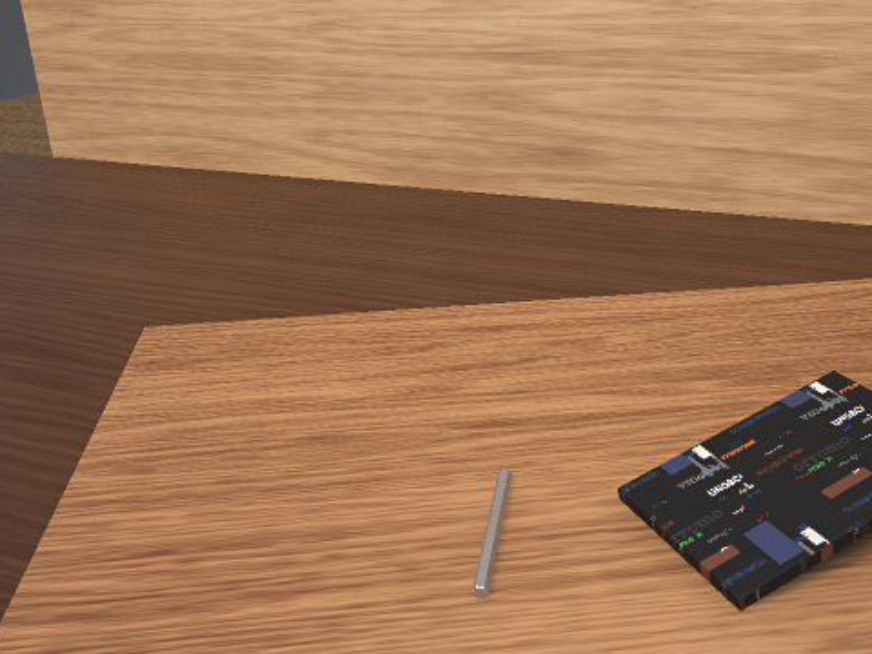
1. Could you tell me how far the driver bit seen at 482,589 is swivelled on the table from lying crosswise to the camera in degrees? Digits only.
79
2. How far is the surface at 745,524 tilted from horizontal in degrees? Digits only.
14
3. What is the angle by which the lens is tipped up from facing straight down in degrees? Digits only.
66
